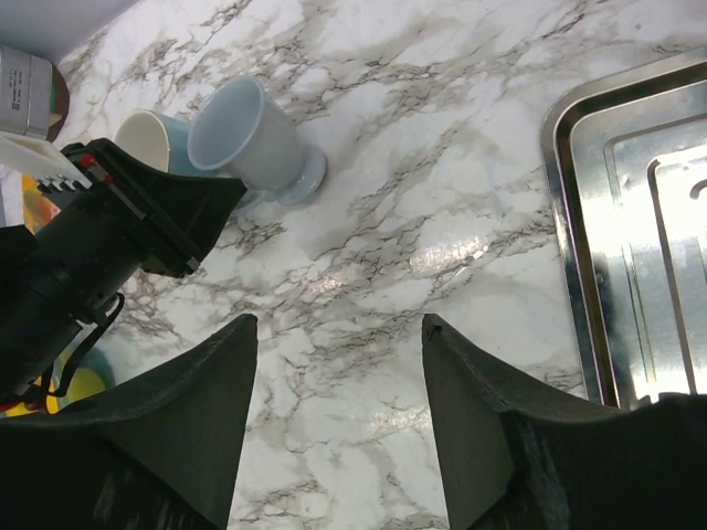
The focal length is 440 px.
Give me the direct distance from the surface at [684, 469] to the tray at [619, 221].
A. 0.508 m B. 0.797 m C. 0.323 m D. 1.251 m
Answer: C
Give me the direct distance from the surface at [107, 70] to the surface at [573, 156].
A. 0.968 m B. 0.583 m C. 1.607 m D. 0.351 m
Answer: B
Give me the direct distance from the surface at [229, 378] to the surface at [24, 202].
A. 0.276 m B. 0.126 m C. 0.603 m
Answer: C
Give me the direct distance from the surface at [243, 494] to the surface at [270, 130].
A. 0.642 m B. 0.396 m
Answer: B
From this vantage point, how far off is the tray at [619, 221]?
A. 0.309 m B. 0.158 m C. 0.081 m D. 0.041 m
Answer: A
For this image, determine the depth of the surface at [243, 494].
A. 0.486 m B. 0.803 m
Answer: A
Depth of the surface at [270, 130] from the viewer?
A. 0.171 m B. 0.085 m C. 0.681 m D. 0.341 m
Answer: D
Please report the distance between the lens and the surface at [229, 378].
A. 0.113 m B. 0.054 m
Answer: A
